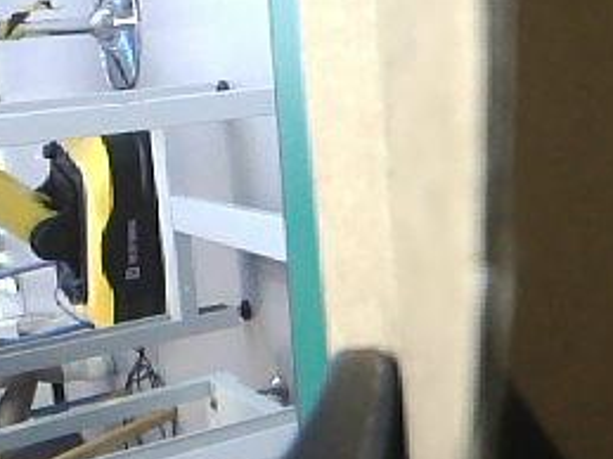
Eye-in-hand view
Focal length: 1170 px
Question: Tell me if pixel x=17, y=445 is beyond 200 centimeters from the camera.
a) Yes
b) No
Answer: a

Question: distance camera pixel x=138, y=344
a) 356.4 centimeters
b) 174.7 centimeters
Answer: a

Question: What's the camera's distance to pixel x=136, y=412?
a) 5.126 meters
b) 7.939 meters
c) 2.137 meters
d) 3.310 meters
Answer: d

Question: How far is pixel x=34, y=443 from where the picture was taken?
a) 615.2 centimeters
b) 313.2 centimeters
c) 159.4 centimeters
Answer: b

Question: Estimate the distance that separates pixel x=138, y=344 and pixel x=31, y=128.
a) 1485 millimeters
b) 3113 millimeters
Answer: a

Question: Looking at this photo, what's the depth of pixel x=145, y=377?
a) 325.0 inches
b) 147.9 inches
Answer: b

